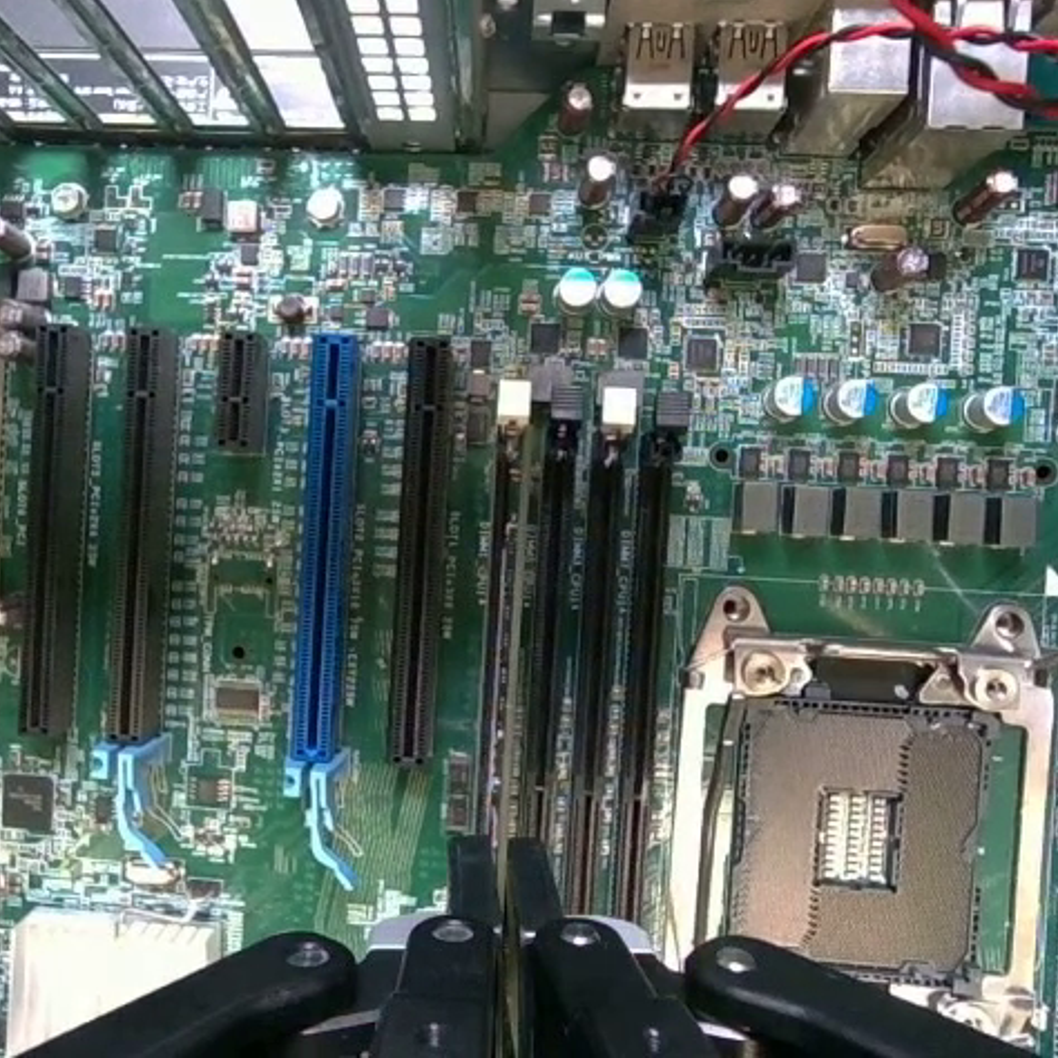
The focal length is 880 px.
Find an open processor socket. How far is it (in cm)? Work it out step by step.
Pixel: (867, 822)
Endpoints: (672, 802), (1048, 824)
Span in pixels = √((1048 - 672)² + (824 - 802)²) = 377 px
Real span ≈ 7.9 cm
Distance from the camera = focal length · real span / span in pixels = 880 · 7.9 / 377 = 18.4 cm
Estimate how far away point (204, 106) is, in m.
0.180
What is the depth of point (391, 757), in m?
0.185
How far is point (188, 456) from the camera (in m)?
0.197
